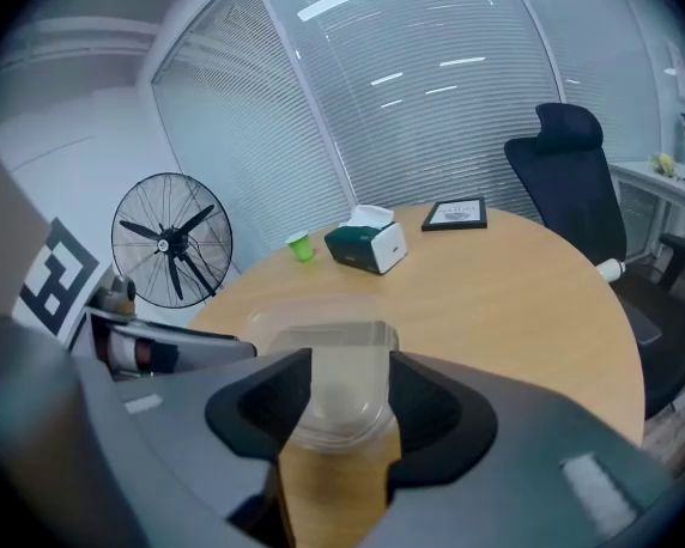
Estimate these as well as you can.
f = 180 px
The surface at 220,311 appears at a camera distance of 47.7 cm.
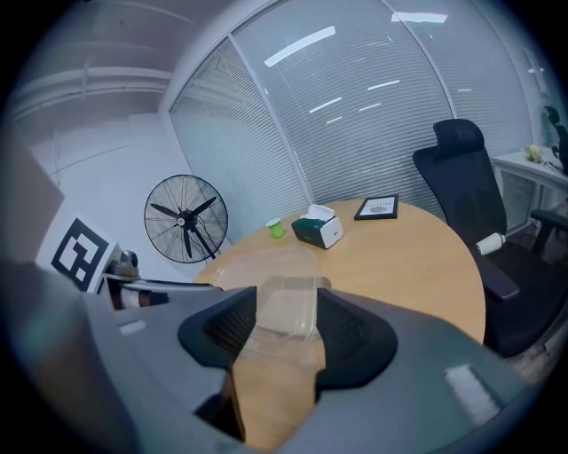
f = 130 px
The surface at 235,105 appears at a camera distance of 77.2 cm.
